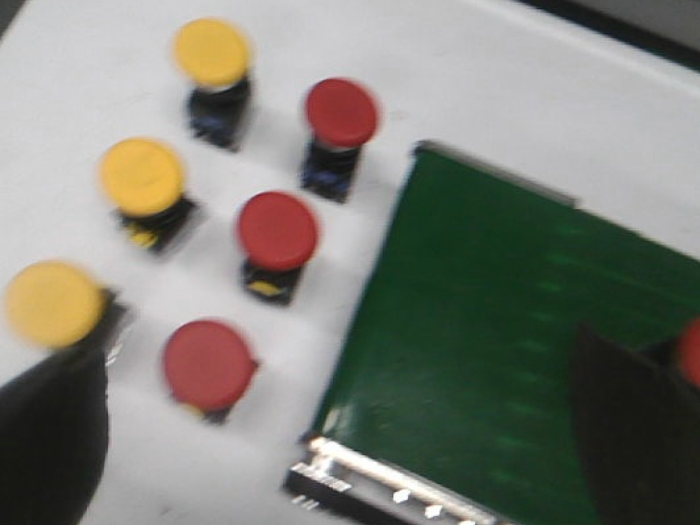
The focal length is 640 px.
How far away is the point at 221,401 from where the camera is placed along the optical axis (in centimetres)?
26.2

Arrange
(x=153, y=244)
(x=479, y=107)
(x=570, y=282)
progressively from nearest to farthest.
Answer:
(x=570, y=282) → (x=153, y=244) → (x=479, y=107)

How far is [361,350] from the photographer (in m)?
0.279

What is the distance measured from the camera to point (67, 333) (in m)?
0.262

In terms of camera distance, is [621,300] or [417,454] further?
[621,300]

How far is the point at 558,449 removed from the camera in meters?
0.277

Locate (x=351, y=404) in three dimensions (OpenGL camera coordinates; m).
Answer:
(0.001, -0.059, -0.271)

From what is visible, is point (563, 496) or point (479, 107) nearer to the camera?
point (563, 496)

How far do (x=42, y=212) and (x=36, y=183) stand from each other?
18 mm

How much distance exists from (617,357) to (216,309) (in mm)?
275

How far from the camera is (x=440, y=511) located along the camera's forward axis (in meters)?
0.267

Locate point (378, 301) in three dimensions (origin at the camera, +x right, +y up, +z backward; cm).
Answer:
(1.3, -1.7, -28.7)

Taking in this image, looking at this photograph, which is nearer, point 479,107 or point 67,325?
point 67,325

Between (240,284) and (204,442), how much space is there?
8.3 centimetres

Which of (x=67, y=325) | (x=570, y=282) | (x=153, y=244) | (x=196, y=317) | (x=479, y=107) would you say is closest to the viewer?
(x=67, y=325)

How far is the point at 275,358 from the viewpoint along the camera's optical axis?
342mm

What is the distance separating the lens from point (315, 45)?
0.399 metres

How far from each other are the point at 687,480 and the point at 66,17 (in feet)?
1.348

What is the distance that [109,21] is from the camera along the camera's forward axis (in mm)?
387

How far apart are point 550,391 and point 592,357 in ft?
0.635

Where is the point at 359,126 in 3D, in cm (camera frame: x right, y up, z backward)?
(0.5, 6.5, -30.5)

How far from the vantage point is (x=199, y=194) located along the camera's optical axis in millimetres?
364

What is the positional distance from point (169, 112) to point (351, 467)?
23.0 centimetres
